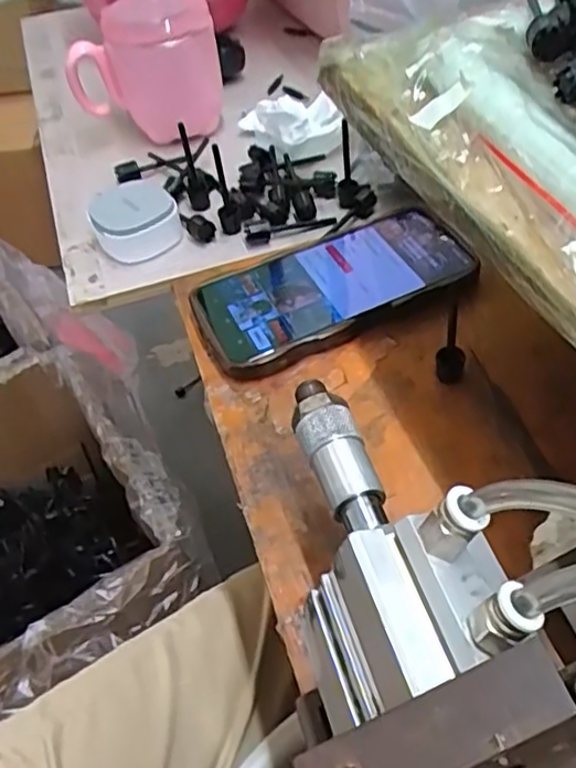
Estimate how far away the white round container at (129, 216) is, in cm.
45.8
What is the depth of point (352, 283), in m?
0.398
